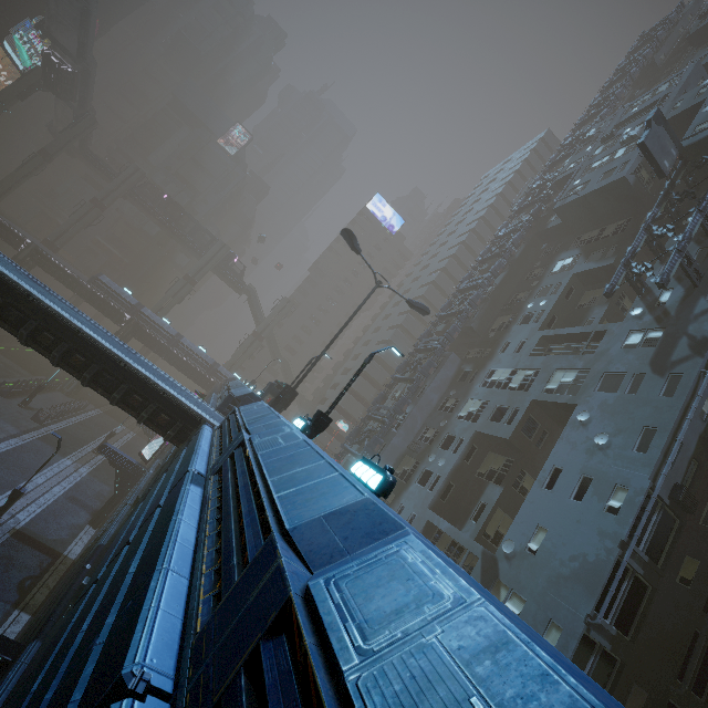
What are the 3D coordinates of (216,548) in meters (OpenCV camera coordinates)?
(-1.84, 2.60, 4.73)

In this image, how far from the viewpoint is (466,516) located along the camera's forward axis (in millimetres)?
21719

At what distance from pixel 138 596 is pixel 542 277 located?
34.1 m

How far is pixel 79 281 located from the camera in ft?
142

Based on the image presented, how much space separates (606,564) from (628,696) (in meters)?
7.01

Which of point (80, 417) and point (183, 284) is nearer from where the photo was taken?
point (80, 417)

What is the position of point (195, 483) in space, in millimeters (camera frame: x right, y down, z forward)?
(-3430, 2808, 7648)

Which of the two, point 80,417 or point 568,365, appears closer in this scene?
point 568,365

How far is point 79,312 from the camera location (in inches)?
663

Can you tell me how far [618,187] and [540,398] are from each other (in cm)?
1812

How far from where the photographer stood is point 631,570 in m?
13.8

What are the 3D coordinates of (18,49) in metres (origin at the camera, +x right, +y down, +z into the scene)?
(-46.24, -41.97, 48.75)

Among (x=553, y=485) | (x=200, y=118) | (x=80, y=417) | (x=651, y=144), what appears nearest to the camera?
(x=553, y=485)

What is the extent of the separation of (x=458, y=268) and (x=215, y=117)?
6187cm

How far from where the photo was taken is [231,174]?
7419 centimetres

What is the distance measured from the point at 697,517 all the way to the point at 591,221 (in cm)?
2325

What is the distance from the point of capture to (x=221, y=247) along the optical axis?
194 feet

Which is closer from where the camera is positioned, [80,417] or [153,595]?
[153,595]

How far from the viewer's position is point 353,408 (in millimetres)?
49375

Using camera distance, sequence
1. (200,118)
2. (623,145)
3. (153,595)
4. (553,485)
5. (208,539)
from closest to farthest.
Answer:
(153,595) < (208,539) < (553,485) < (623,145) < (200,118)

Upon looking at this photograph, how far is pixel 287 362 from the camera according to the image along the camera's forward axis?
212 feet

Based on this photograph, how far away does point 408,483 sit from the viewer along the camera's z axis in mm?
25594

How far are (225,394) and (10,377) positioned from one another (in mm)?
34965
